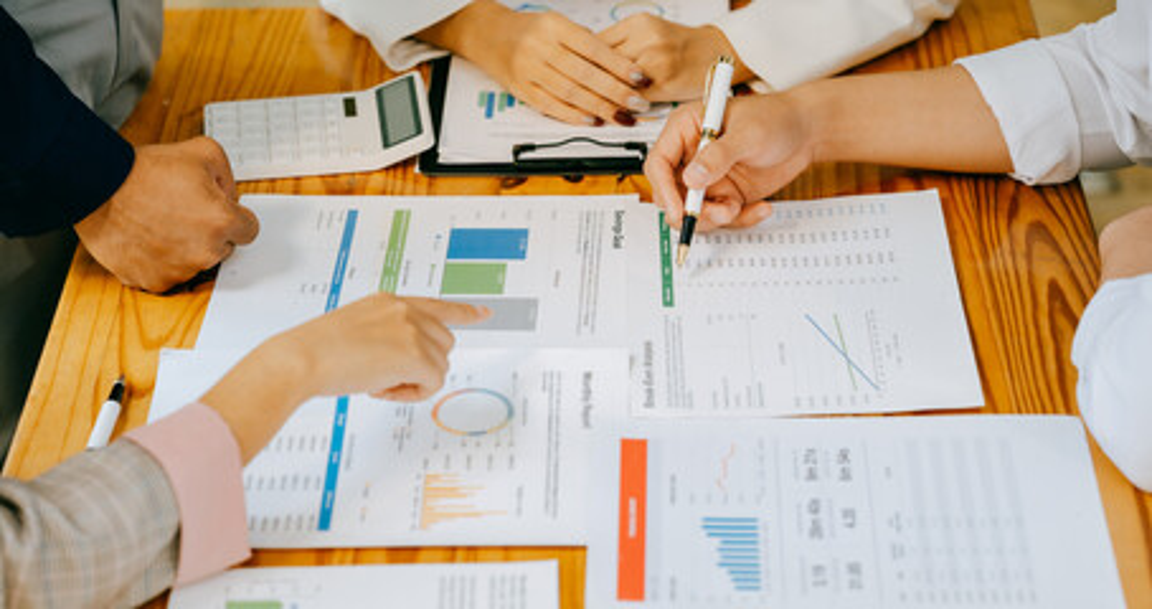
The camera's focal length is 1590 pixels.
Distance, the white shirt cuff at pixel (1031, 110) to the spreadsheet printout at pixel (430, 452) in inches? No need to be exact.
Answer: roughly 18 in
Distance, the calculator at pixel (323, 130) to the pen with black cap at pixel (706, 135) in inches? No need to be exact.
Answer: roughly 11 in
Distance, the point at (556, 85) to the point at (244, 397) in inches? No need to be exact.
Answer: roughly 14 in
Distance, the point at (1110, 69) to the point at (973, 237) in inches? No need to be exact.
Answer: roughly 6 in
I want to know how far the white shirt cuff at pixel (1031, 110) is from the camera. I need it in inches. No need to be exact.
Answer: roughly 42 in
